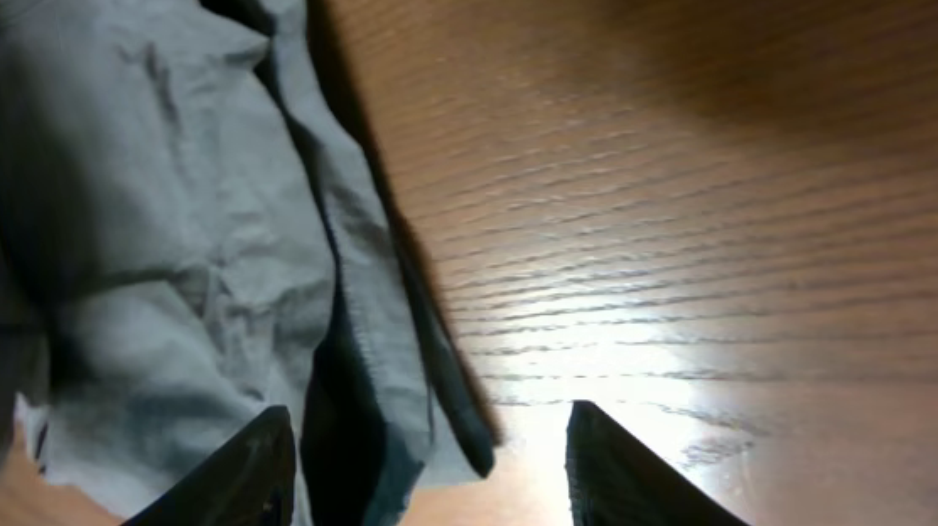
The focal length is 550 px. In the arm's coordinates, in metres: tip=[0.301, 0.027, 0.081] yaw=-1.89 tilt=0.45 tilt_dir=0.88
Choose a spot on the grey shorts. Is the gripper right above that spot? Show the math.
Grey shorts: pixel (113, 235)
Where the gripper would land: (548, 284)
Gap right in the picture ≈ -0.202 m
Gap up in the picture ≈ -0.005 m (as if seen from straight overhead; perspective puts the point's pixel above the landing spot)
Picture right, in the arm's axes = (cos(yaw), sin(yaw)) = (cos(-1.89), sin(-1.89)) = (-0.314, -0.949)
Picture up, in the arm's axes = (-sin(yaw), cos(yaw)) = (0.949, -0.314)
Move = gap right * picture right + gap up * picture up = -0.202 * (-0.314, -0.949) + (-0.005) * (0.949, -0.314) = (0.059, 0.193) m
Goal = tip + move = (0.301, 0.027) + (0.059, 0.193) = (0.360, 0.220) m
Length of the move = sqrt(0.059^2 + 0.193^2) = 0.202 m
Lined up (within 0.02 m)? 0.202 >= 0.02, so no
